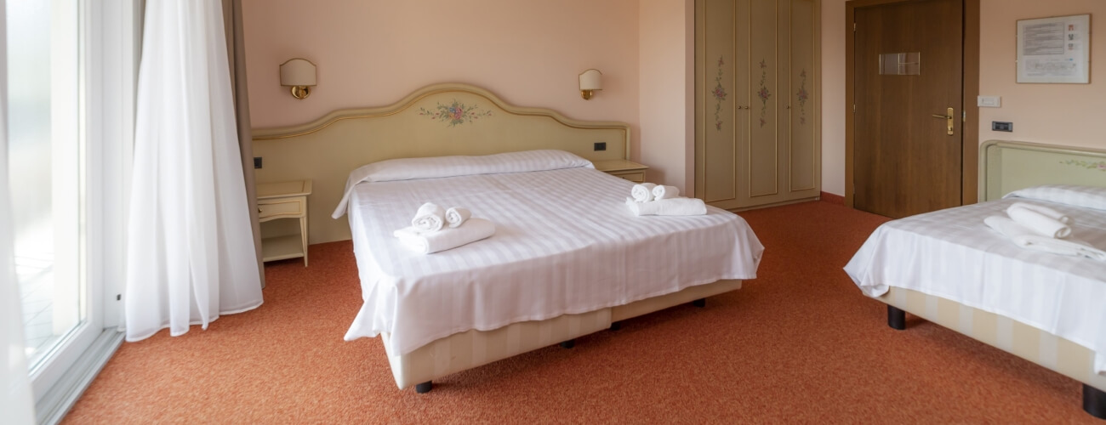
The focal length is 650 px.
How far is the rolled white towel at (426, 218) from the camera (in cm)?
252.1
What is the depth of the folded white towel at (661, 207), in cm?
301.2
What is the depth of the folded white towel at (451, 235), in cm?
248.2
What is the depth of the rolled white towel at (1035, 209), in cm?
260.8
